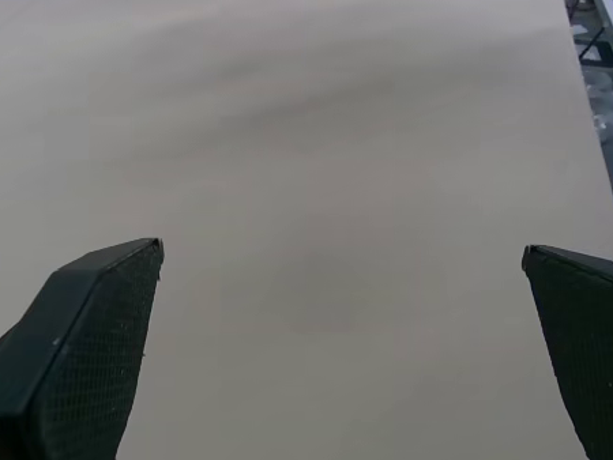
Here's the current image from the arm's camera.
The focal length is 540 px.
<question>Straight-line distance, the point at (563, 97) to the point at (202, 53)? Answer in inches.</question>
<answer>approximately 8.4 inches</answer>
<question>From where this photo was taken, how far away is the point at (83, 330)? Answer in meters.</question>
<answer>approximately 0.066 meters</answer>
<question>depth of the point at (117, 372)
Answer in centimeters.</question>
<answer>approximately 7.6 centimeters</answer>
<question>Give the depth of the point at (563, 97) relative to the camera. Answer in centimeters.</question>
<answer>approximately 28.5 centimeters</answer>
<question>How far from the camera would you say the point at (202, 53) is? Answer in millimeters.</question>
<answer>approximately 335 millimeters</answer>
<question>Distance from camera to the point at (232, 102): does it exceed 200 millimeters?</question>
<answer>yep</answer>
